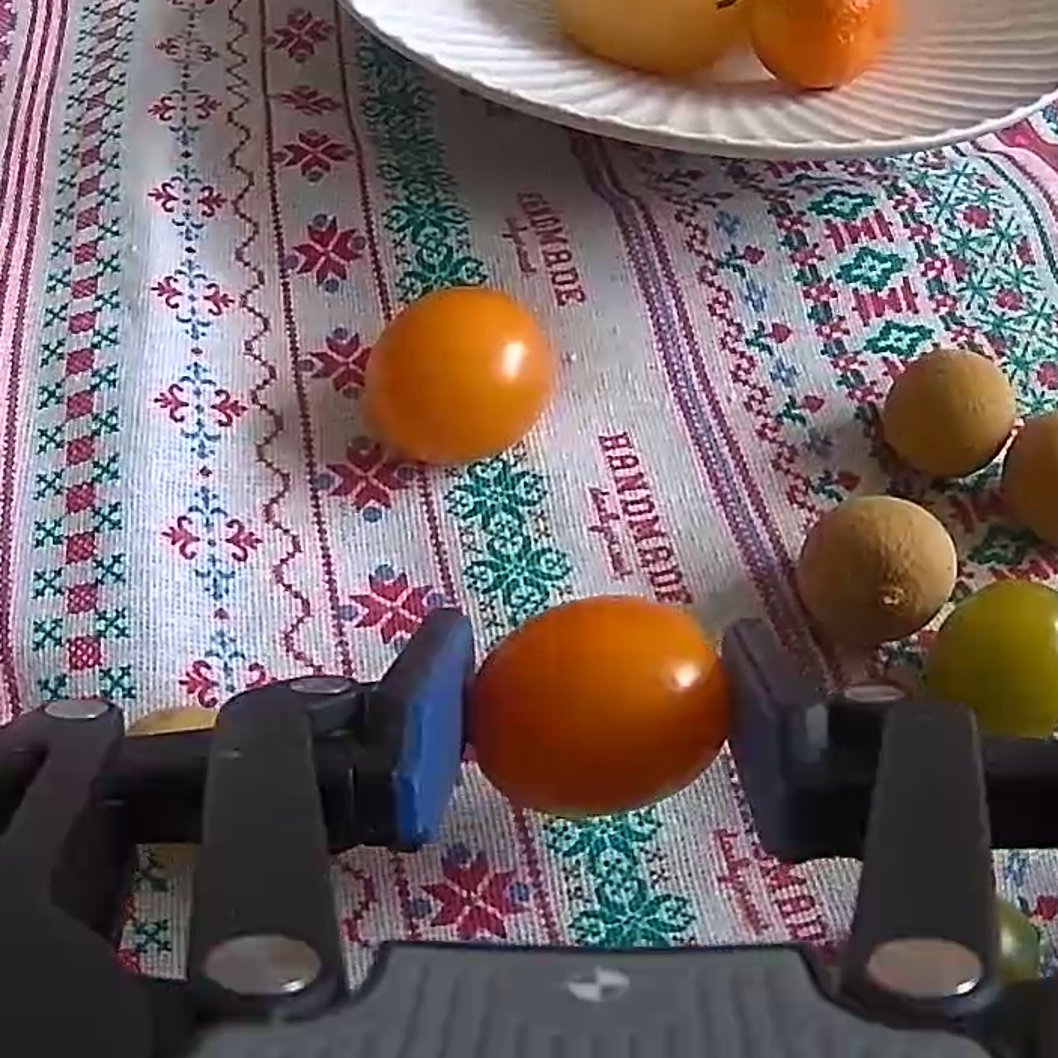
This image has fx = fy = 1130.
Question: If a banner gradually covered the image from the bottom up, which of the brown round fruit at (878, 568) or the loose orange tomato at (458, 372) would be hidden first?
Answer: the brown round fruit

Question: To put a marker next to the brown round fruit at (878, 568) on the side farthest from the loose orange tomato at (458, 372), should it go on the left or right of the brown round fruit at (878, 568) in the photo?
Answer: right

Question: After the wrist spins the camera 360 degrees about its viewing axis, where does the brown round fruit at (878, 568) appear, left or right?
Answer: right

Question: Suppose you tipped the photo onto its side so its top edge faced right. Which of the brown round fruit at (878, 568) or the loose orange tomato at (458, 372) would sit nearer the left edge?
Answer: the brown round fruit

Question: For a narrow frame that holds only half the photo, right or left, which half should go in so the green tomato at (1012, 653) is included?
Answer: right

